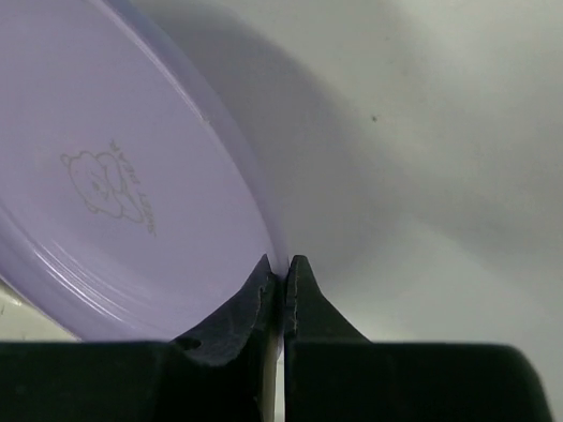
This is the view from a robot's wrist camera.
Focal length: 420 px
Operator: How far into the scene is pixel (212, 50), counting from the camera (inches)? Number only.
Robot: 7.1
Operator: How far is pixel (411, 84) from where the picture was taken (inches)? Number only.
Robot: 6.7
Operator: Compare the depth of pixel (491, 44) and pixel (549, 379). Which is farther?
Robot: pixel (549, 379)
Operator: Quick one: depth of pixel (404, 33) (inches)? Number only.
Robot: 6.4
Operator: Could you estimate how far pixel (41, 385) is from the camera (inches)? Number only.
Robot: 1.3
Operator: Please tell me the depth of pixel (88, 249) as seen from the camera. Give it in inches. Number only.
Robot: 7.8
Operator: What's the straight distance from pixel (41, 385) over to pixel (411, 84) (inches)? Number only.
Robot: 6.7
